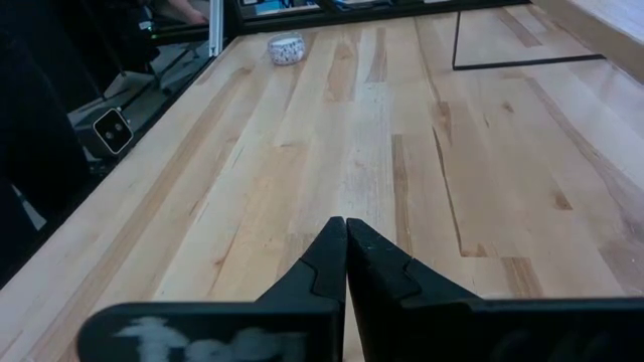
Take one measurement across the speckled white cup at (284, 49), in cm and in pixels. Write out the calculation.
Real size ≈ 6.1 cm
Opposite edges: (268, 49), (305, 49)
Size in the image = 305 - 268 = 37 px
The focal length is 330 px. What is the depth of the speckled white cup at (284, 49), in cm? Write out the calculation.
Depth = focal length * real size / size in the image = 330 * 6.1 / 37 = 54.4 cm
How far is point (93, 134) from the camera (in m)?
0.363
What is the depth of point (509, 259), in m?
0.222
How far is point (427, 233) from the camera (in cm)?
24.9
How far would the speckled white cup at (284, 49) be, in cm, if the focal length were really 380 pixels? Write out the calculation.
Depth = focal length * real size / size in the image = 380 * 6.1 / 37 = 62.6 cm
